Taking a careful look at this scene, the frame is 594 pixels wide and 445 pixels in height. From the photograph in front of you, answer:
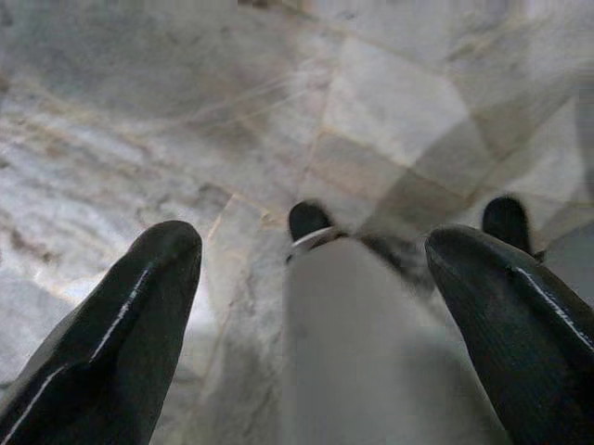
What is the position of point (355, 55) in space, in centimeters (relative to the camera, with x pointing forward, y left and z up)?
(59.9, -8.5, 26.7)

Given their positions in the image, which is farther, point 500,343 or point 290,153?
point 290,153

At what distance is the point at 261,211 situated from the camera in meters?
0.625

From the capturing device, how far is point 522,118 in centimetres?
59.6

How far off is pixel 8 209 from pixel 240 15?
20.13 inches

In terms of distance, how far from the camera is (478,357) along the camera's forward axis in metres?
0.082

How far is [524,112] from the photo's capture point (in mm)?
595

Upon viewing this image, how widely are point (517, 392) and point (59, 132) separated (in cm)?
73.7

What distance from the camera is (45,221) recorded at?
25.25 inches

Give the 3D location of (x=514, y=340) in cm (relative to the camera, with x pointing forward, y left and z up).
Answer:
(6.9, -3.9, -2.2)

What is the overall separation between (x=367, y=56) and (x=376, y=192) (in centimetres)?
21.7

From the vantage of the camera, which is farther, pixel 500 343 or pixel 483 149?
pixel 483 149

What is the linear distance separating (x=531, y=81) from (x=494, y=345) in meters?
0.655

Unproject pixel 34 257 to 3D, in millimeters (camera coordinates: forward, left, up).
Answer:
(648, 462, -59)

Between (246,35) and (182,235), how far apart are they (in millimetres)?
599

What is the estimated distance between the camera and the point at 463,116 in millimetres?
600

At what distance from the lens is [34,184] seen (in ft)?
2.089

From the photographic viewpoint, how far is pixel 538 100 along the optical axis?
1.945 feet

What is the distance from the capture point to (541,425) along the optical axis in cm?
6.5

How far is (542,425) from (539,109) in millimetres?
660
